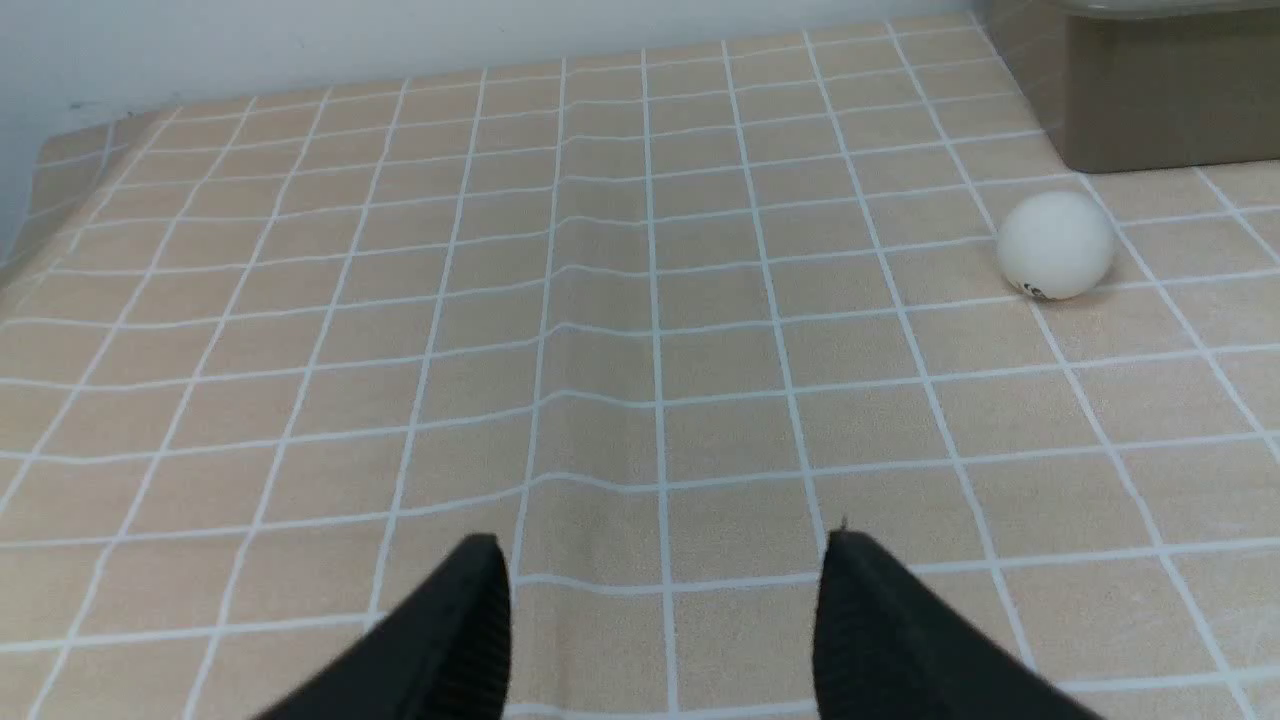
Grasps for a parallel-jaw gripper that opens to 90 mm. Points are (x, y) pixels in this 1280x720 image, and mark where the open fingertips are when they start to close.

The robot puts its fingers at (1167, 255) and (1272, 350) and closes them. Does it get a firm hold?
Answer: No

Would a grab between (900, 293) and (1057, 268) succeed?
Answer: No

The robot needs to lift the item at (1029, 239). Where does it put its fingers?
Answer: [[962, 260], [1136, 290]]

